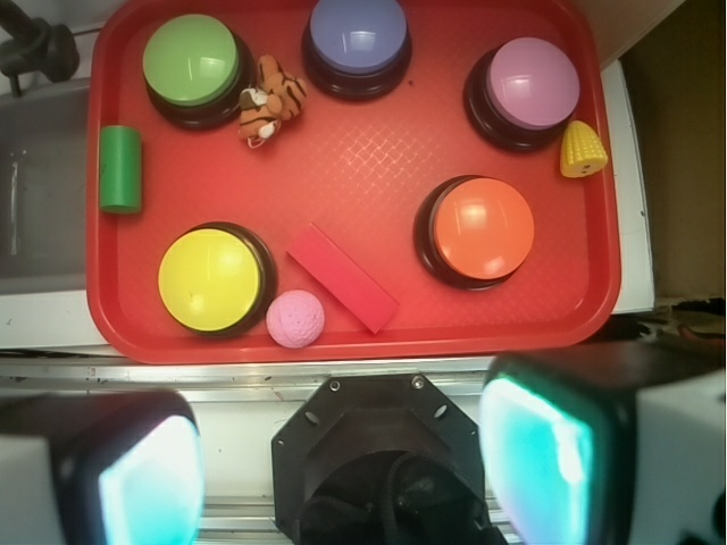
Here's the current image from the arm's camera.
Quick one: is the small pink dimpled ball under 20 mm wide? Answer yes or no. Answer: no
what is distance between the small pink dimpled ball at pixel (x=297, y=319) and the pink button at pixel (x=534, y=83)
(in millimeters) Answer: 240 mm
